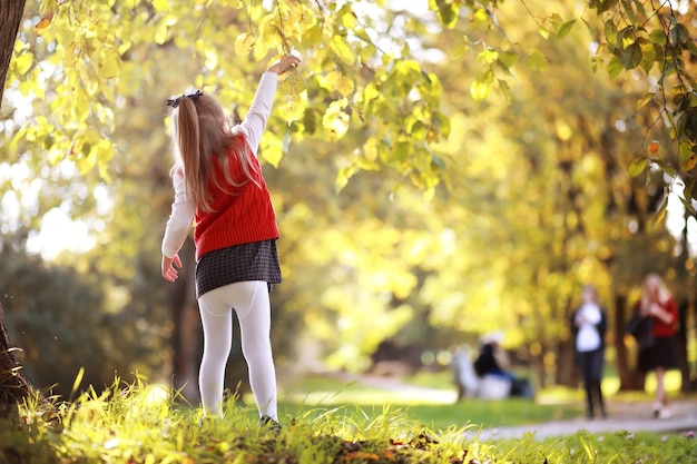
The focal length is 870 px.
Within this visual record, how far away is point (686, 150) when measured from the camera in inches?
180

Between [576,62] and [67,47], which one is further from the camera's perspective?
[576,62]

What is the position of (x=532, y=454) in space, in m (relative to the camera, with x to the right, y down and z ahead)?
(1.03, 1.25, 4.88)

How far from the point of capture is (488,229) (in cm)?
1577

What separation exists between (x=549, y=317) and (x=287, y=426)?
16.7 m

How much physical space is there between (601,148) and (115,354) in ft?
34.2

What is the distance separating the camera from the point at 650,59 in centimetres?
455

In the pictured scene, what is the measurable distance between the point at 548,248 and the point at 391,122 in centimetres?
1366

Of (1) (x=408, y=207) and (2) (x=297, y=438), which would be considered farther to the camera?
(1) (x=408, y=207)

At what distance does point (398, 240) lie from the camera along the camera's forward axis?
1841cm

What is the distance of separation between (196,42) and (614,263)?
38.2 ft

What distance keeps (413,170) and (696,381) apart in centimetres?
1175

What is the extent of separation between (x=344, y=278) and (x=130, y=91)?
81.2 feet

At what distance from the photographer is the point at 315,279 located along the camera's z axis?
74.9 feet

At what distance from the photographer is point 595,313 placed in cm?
1175

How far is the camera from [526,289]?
19.3 m

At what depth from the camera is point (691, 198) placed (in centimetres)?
464

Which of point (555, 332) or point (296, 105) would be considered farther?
point (555, 332)

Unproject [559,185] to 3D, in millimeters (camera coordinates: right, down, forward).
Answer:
(4465, -990, 18375)

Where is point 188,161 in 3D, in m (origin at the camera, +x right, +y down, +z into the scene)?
(-0.82, -0.36, 4.45)

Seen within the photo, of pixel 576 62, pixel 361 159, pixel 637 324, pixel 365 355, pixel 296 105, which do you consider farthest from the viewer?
pixel 365 355

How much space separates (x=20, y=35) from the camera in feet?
20.9

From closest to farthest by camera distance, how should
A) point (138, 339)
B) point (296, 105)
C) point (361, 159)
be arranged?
point (296, 105), point (361, 159), point (138, 339)
